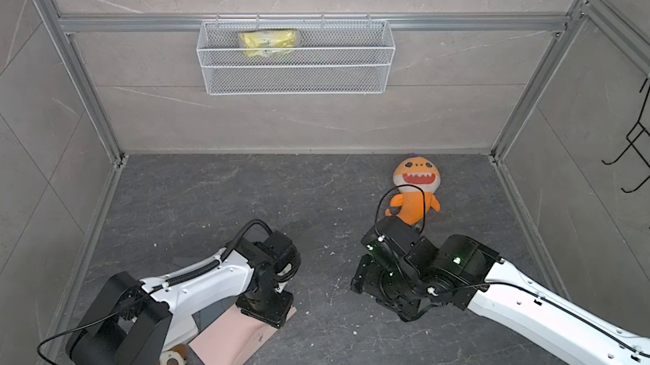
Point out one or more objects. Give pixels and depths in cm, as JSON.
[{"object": "yellow packet in basket", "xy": [270, 44], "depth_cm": 85.3}]
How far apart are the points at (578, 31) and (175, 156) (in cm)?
109.5
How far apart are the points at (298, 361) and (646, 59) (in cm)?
88.5
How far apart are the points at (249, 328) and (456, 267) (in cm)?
52.8
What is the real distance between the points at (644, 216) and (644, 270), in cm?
10.5
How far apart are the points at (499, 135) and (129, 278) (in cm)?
114.1
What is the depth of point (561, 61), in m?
0.997
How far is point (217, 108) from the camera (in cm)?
114.6
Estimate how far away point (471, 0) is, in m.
0.915
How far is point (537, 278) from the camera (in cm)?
97.2
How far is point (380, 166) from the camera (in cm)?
119.5
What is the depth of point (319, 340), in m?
0.875
